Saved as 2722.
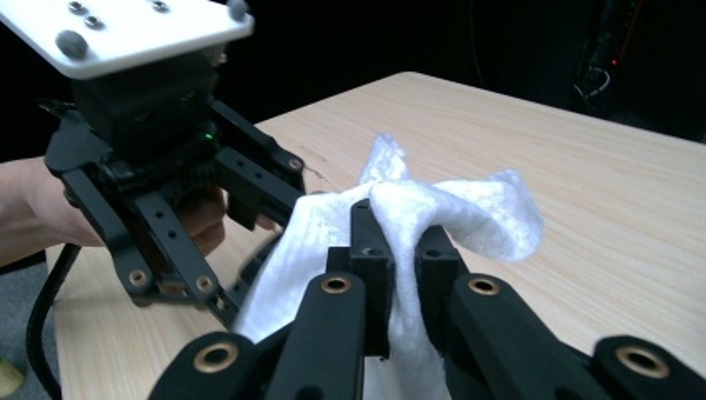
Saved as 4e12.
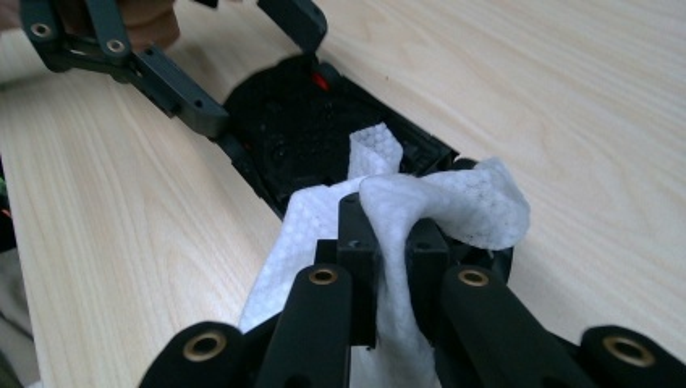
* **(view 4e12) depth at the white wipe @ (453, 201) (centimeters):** 8.6
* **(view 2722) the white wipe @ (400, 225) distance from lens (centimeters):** 8.6
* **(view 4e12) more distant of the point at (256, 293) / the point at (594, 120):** point at (594, 120)
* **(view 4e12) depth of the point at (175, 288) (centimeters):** 16.1
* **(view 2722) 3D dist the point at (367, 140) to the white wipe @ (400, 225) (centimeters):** 39.6
